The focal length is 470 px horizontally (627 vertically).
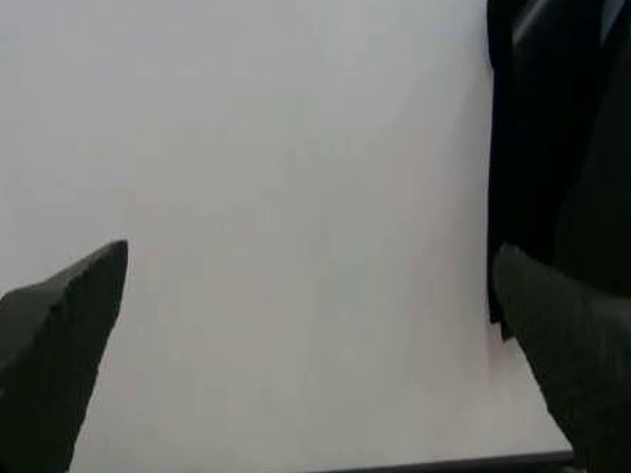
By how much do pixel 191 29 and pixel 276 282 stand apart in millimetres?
217

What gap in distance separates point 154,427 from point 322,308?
0.238m

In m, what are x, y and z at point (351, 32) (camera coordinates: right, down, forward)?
(0.034, -0.145, 0.451)

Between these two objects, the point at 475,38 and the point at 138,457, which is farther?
the point at 138,457

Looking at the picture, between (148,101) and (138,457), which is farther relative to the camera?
(138,457)

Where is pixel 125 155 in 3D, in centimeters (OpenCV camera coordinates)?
(-19.6, -6.3, 46.9)

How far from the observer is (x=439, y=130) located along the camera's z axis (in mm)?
490

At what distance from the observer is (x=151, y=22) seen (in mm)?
439

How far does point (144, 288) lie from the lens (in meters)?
0.505

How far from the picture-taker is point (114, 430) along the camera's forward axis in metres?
0.552

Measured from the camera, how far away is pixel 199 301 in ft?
1.691

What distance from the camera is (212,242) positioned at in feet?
1.634

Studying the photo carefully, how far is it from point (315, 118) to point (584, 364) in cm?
39.4

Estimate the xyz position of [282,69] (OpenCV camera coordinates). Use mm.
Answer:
(-32, -121, 456)

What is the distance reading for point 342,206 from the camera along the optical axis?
1.653 ft

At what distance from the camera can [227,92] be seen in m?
0.458

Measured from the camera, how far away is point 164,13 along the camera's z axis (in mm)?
437

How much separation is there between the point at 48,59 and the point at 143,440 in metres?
0.349

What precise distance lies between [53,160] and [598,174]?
0.559 m

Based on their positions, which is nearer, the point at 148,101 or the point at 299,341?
the point at 148,101

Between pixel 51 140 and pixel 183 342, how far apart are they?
0.218 metres
